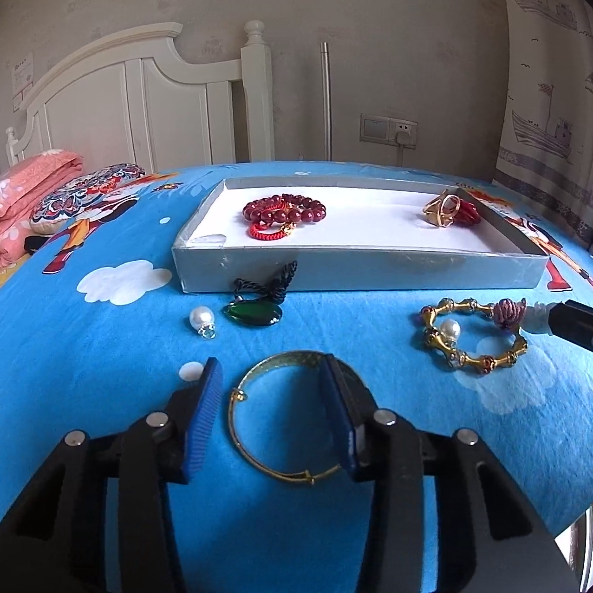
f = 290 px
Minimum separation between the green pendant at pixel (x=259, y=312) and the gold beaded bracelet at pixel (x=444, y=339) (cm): 8.1 centimetres
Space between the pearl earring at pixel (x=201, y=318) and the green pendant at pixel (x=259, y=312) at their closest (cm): 1.0 centimetres
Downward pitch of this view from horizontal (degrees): 38°
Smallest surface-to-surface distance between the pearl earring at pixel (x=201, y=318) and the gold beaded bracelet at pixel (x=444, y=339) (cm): 11.5 centimetres
